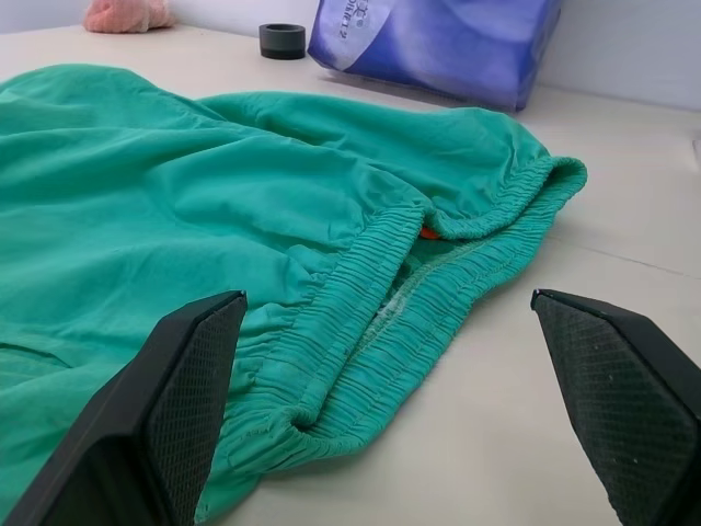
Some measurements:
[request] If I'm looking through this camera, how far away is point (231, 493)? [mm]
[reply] 117
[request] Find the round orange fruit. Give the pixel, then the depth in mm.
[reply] Round orange fruit not found
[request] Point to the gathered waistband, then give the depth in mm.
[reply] (438, 296), 185 mm
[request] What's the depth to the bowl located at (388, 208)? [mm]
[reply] No bowl in this image
